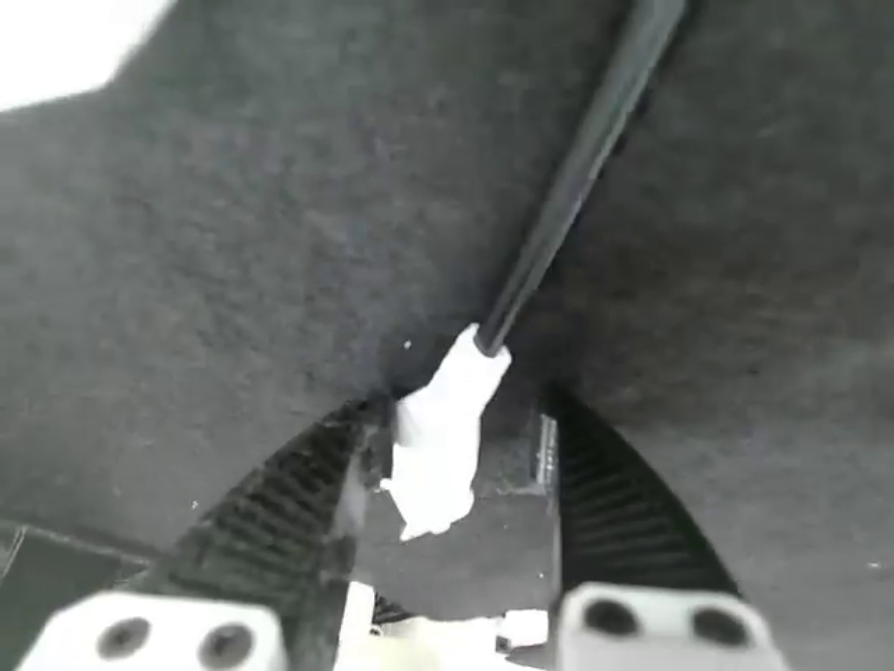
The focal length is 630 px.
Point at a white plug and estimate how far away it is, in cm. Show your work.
Pixel: (439, 418)
Edges: (397, 421), (478, 443)
Span in the image = sqrt((478 - 397)^2 + (443 - 421)^2) = 84 px
Physical span: about 1.6 cm
Depth = focal length * physical span / span in the image = 630 * 1.6 / 84 = 12.0 cm
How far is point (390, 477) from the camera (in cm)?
12.6
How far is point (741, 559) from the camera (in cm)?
17.5
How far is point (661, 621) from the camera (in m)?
0.076
